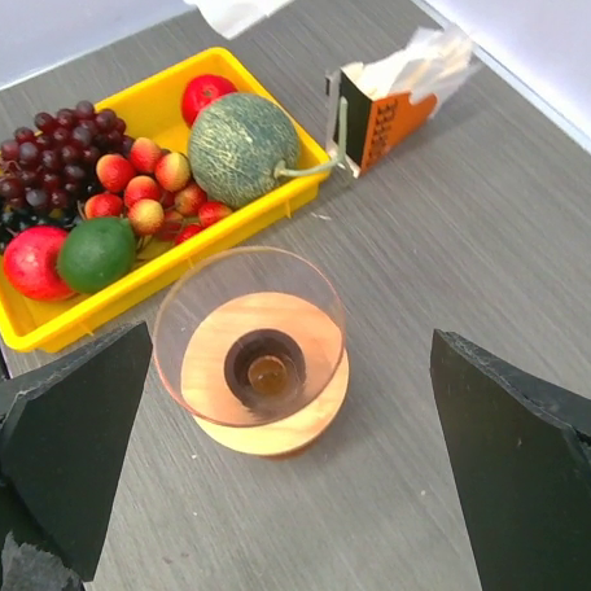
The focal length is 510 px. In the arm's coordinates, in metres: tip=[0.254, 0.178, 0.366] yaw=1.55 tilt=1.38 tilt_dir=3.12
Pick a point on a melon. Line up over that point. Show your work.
Melon: at (244, 144)
Where the gripper would land: (301, 490)
Error right in the image ≈ -0.054 m
Error up in the image ≈ 0.302 m
Image right, in the arm's axes = (cos(yaw), sin(yaw)) = (cos(1.55), sin(1.55)) = (0.021, 1.000)
Image up, in the arm's axes = (-sin(yaw), cos(yaw)) = (-1.000, 0.021)
Move = error right × image right + error up × image up = -0.054 × (0.021, 1.000) + 0.302 × (-1.000, 0.021) = (-0.303, -0.048) m
New position = tip + move = (0.254, 0.178) + (-0.303, -0.048) = (-0.049, 0.130) m
Distance to move = √((-0.303)² + (-0.048)²) = 0.307 m
Lined up before the move (within 0.02 m)? 0.307 ≥ 0.02, so no
